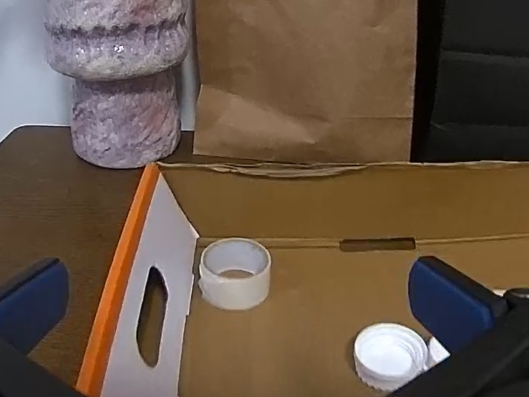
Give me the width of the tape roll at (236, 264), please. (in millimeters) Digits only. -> 44
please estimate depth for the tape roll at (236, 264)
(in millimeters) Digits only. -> 338
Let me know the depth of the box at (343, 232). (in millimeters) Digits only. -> 387
